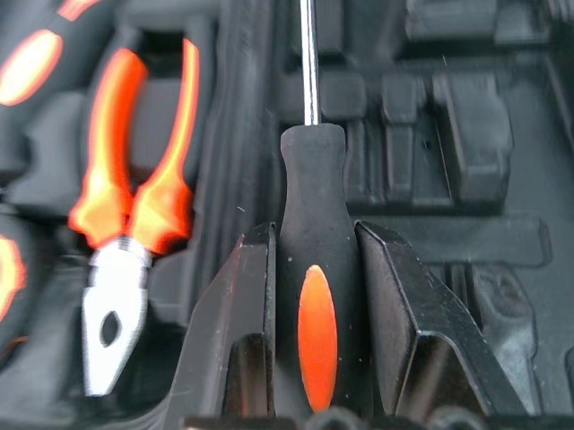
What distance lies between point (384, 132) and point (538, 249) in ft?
0.215

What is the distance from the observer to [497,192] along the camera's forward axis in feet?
0.374

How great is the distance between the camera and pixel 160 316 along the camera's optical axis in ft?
0.372

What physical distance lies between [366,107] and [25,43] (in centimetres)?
15.6

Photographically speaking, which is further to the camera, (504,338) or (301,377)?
(504,338)

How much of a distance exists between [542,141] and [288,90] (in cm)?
9.7

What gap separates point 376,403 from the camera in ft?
0.233

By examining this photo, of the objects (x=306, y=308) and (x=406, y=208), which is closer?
(x=306, y=308)

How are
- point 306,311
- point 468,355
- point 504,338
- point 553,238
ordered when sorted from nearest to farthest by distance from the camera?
1. point 468,355
2. point 306,311
3. point 504,338
4. point 553,238

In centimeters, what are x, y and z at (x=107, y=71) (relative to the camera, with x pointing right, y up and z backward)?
(-7.4, 6.1, -14.5)

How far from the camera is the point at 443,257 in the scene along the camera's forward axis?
0.120 m

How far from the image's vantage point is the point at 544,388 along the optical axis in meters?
0.106

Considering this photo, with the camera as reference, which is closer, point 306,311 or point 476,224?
point 306,311

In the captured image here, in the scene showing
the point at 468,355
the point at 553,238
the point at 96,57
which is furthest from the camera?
the point at 96,57

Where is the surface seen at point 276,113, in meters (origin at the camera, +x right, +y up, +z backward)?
(-0.004, 0.039, -0.133)

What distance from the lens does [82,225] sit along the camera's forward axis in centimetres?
12.4

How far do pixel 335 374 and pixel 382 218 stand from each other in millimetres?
69

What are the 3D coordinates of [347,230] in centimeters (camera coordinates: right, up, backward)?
(1.4, -0.3, -8.5)

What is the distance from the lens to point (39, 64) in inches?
5.87

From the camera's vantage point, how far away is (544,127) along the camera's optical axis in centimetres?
13.3

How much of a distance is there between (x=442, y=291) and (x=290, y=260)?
0.033 meters

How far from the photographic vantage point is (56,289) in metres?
0.121

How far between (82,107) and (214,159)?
0.066 m
